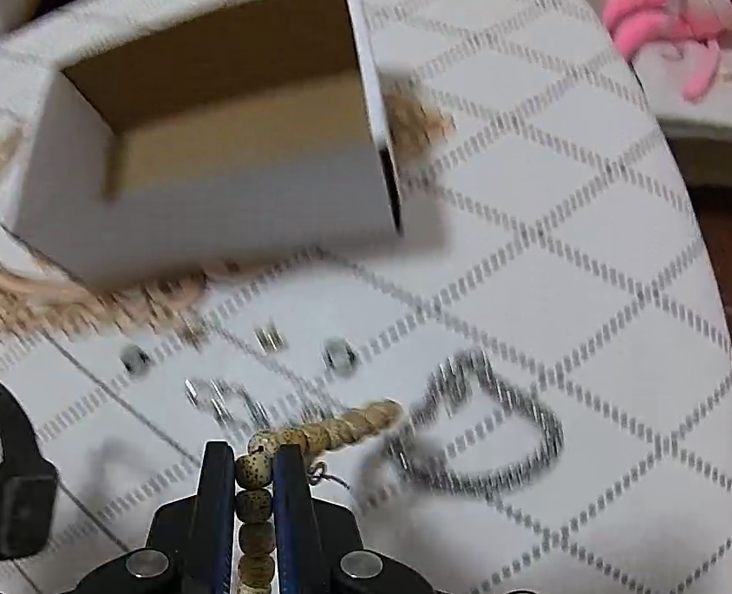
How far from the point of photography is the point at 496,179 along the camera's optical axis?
257 mm

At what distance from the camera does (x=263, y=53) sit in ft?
0.91

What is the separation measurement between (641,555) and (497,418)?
3.54 inches

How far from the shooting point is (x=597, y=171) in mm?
251

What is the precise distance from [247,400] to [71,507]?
0.358ft

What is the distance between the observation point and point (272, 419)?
22.8cm

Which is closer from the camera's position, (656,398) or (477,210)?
(656,398)

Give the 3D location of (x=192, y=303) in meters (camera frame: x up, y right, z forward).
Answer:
(-0.003, -0.086, 0.255)

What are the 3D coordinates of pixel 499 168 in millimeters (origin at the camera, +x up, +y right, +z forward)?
(64, 69, 259)

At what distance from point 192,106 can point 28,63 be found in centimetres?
21.9

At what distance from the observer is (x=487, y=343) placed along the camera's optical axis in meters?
0.23

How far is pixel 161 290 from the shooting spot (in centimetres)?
26.1

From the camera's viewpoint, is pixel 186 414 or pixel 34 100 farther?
pixel 34 100

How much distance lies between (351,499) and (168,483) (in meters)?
0.09

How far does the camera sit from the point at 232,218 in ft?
0.74

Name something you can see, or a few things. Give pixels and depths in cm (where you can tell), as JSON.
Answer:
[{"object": "white patterned tablecloth", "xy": [558, 218], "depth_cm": 24.5}, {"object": "open white cardboard box", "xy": [220, 140], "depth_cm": 29.0}, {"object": "silver chain", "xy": [490, 436]}, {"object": "tan bead bracelet", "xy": [256, 530]}]

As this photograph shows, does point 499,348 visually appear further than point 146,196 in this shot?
Yes

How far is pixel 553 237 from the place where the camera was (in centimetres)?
24.2
